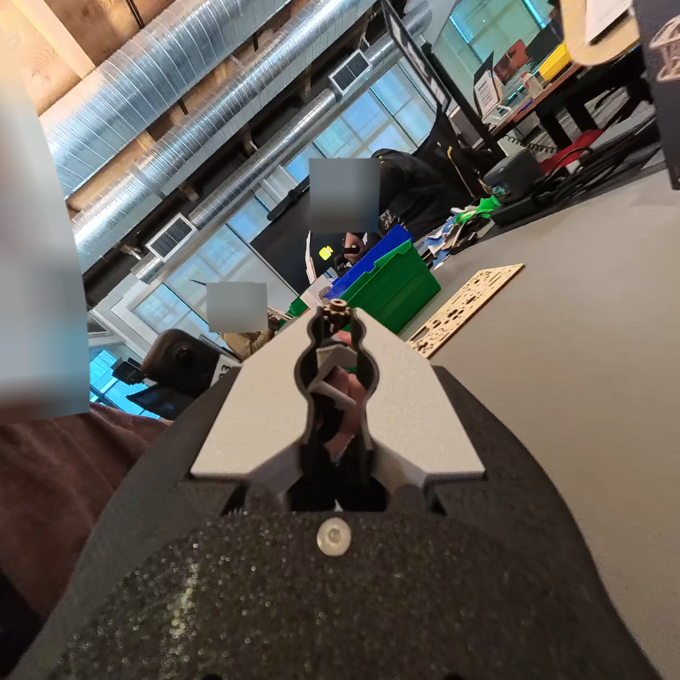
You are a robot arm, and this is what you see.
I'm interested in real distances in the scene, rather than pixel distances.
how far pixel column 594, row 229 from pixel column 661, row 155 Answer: Best guess: 0.116 meters.
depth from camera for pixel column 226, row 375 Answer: The camera is 0.091 meters from pixel column 226, row 375.
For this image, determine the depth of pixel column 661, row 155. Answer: Depth: 0.300 meters.
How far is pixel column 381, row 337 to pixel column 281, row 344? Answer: Just about 0.038 meters.
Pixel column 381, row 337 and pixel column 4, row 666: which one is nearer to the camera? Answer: That's pixel column 381, row 337.
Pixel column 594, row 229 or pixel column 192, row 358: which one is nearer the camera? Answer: The closer one is pixel column 192, row 358.
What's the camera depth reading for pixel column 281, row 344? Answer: 0.105 meters.
